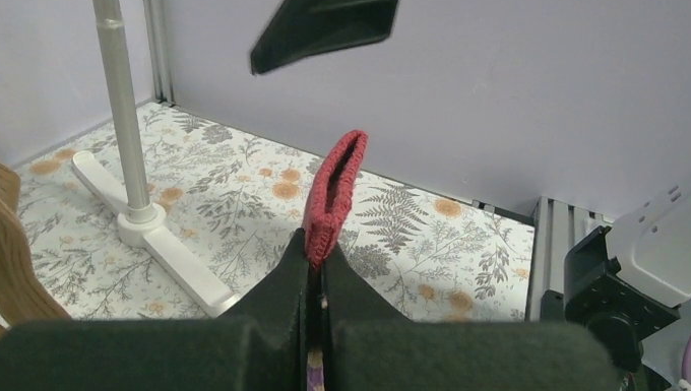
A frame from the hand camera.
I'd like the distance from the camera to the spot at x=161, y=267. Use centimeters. 49.5
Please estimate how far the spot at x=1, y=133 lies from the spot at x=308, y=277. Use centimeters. 70.4
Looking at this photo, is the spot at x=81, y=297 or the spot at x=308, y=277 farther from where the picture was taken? spot at x=81, y=297
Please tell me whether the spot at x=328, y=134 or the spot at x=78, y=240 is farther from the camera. spot at x=328, y=134
